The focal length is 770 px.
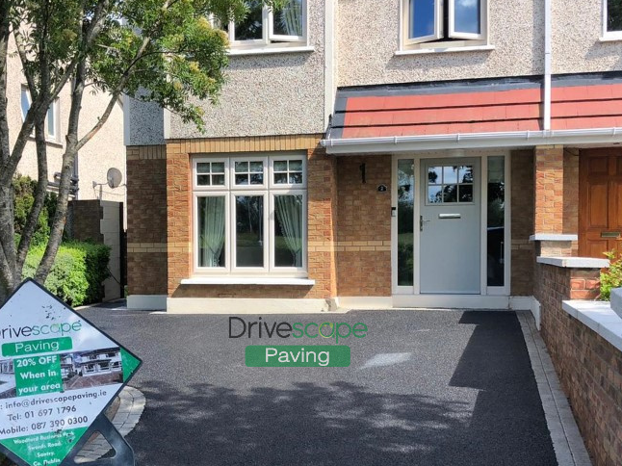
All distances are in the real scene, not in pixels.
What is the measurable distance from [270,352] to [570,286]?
11.8 ft

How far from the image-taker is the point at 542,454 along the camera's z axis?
5.19 meters

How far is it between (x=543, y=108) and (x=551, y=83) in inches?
20.0

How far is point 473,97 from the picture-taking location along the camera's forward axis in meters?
11.9

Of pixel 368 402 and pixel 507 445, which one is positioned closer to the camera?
pixel 507 445

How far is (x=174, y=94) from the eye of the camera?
7.09 m

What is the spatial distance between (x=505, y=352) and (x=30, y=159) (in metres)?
14.7

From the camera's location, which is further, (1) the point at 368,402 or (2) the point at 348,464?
(1) the point at 368,402

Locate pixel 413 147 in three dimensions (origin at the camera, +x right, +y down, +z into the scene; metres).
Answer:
(1.54, -1.28, 11.65)

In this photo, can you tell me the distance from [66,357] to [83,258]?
1051 cm

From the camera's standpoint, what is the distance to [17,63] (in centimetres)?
1937

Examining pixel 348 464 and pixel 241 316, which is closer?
pixel 348 464

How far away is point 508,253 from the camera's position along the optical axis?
1220 centimetres

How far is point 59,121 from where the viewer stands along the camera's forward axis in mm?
20540

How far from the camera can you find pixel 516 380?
23.8 ft

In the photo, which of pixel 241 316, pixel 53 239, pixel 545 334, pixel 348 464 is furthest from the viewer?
pixel 241 316

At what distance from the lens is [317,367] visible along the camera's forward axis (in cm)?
816

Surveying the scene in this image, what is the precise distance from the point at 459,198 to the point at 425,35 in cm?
269

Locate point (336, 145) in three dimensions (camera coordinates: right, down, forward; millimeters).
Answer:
(384, -1316, 11690)

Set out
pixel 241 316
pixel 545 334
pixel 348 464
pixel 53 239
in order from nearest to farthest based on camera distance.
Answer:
1. pixel 348 464
2. pixel 53 239
3. pixel 545 334
4. pixel 241 316

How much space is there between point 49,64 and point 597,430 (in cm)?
464

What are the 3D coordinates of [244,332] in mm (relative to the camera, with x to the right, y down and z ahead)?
(-927, 1381, 10527)

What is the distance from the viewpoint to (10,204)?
229 inches
